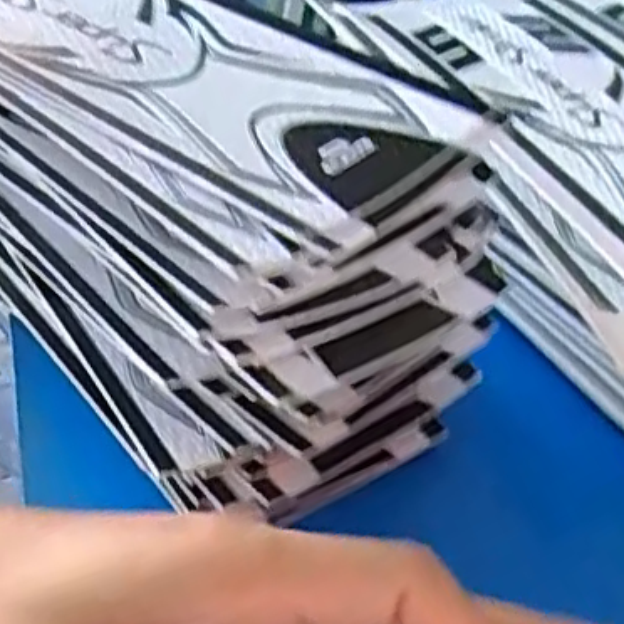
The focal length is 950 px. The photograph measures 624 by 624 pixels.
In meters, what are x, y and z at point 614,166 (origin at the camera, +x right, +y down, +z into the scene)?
(0.124, -0.060, 0.411)

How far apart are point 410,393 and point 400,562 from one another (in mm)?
103

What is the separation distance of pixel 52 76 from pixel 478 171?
15.1 cm

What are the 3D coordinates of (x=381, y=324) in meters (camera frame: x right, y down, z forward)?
(0.020, 0.004, 0.282)

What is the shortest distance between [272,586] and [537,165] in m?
0.18

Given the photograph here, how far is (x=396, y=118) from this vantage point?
1.028 feet

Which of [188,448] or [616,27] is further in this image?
[616,27]

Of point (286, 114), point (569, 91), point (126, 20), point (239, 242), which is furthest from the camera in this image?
point (569, 91)

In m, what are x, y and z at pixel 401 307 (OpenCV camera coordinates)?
(0.026, -0.001, 0.287)

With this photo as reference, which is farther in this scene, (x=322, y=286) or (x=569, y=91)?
(x=569, y=91)

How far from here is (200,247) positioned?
25.8 centimetres

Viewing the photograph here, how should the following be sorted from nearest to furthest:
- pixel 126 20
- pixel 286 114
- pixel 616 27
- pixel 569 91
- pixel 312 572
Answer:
pixel 312 572 → pixel 286 114 → pixel 126 20 → pixel 569 91 → pixel 616 27

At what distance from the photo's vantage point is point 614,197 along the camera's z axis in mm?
395

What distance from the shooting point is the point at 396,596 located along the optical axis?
0.687 feet

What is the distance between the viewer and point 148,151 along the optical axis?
292 mm

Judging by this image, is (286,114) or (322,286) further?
(286,114)

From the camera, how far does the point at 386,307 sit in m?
0.28

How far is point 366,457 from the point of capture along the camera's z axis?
0.31 meters

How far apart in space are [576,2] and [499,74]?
12.0 centimetres

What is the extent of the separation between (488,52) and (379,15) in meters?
0.07

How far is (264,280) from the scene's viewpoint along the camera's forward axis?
25.9cm

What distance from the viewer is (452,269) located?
0.30 metres

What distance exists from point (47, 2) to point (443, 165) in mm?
188
